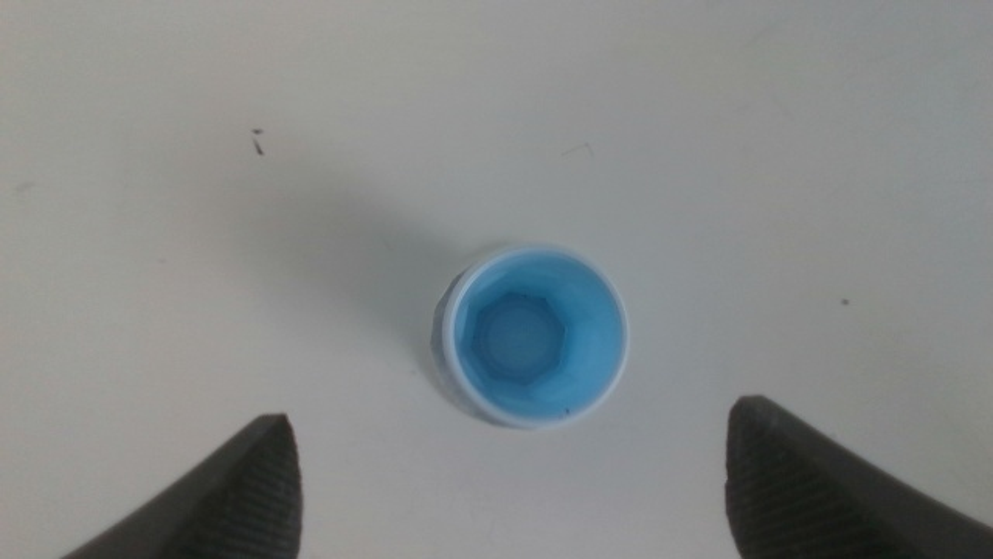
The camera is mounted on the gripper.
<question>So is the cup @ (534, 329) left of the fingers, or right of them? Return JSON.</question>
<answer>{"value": "right"}</answer>
